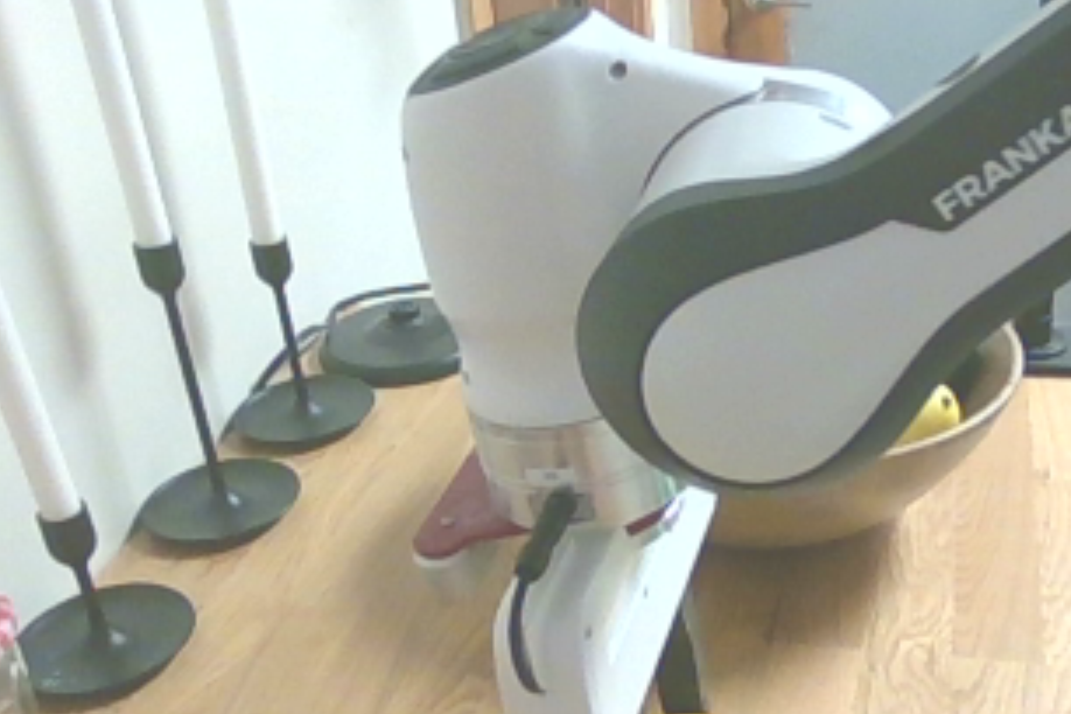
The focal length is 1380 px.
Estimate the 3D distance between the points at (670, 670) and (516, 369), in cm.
20.5
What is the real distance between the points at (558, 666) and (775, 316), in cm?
17.2
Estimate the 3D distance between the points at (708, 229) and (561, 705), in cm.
19.4
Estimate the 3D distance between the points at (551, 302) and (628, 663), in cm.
14.5
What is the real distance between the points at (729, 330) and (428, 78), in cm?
16.0
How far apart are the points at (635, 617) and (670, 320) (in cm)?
19.0
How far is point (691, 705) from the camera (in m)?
0.64
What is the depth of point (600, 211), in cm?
46.1
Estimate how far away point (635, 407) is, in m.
0.39
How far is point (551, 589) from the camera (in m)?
0.49
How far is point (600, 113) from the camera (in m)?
0.45
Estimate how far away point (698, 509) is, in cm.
62.2
